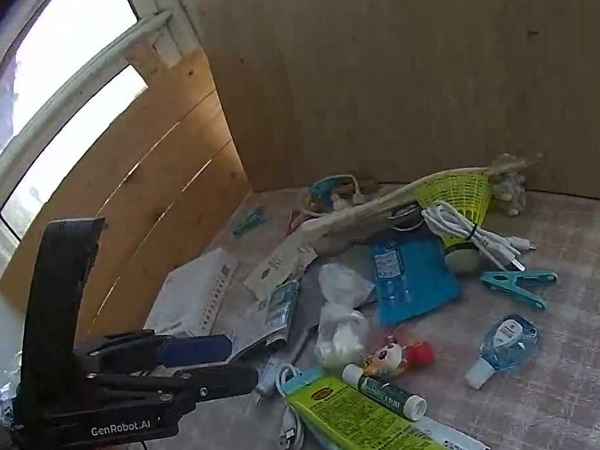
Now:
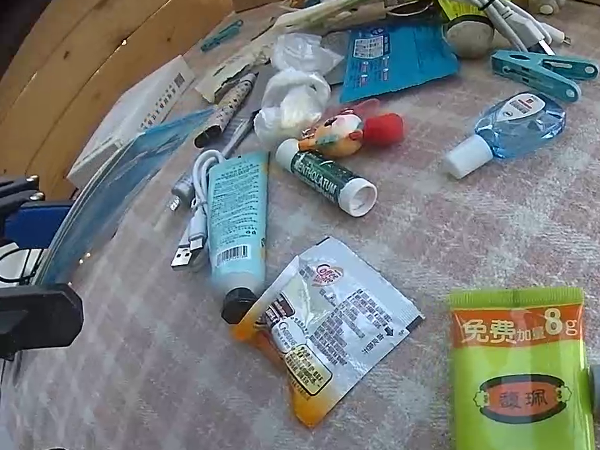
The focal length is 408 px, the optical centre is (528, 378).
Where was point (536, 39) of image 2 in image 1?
[509, 260]
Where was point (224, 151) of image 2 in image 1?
[291, 358]
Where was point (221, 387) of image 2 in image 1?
out of view
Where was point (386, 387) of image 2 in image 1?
out of view
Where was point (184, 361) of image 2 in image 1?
out of view
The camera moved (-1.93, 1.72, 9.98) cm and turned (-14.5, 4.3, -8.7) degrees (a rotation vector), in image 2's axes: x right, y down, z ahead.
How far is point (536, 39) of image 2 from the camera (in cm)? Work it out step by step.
In image 1: (509, 260)
Lens distortion: too large to triangulate
Depth by eye ≈ 15.6 cm
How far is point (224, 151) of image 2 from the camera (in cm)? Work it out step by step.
In image 1: (291, 358)
Lens distortion: too large to triangulate
Depth by eye ≈ 16.3 cm
